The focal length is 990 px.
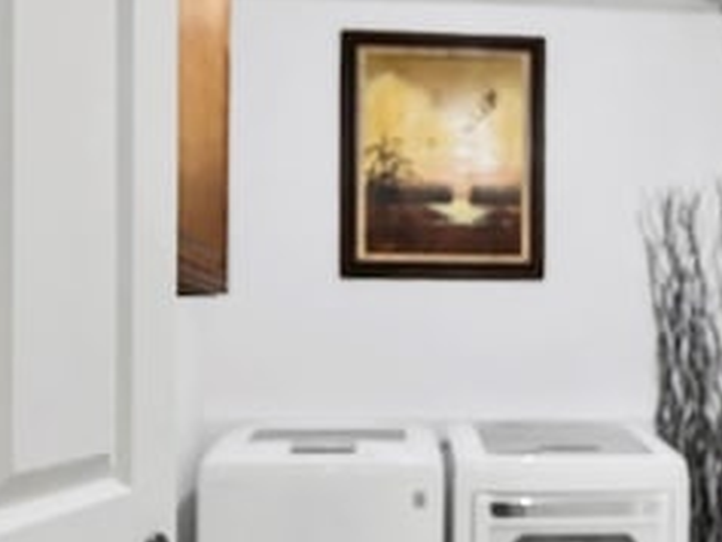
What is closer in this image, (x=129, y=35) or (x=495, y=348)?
(x=129, y=35)

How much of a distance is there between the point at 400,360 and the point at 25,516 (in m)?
2.50

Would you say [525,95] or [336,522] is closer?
[336,522]

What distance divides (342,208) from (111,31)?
2.31m

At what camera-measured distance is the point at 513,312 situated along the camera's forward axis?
3.32 metres

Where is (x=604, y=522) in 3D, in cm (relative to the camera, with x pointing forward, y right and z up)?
(261, 67, -69)

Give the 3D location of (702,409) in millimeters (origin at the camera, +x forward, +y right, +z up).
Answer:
(2911, 1046, -423)

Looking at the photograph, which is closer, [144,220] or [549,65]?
[144,220]

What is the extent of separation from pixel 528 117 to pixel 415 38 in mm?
456

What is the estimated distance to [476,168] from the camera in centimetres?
336

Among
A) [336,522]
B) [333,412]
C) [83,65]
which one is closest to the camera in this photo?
[83,65]

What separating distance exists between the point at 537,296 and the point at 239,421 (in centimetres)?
108

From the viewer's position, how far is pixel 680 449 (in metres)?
2.94

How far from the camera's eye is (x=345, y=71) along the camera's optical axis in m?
3.39

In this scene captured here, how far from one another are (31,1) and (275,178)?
8.11ft

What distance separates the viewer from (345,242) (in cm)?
334

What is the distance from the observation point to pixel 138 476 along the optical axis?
1.07 metres

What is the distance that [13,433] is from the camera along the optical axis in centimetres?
84

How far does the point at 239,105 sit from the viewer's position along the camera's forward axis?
3.40m

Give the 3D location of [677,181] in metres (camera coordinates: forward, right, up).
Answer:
(3.34, 1.09, 0.30)

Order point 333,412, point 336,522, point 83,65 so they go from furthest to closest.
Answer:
point 333,412
point 336,522
point 83,65

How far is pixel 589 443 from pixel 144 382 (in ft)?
6.58

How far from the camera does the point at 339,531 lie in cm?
259
